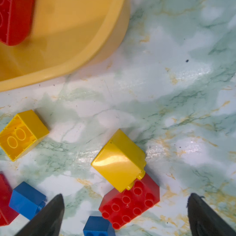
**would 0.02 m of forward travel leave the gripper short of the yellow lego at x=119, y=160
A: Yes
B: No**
A

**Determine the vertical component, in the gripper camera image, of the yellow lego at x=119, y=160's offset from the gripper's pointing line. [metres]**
0.001 m up.

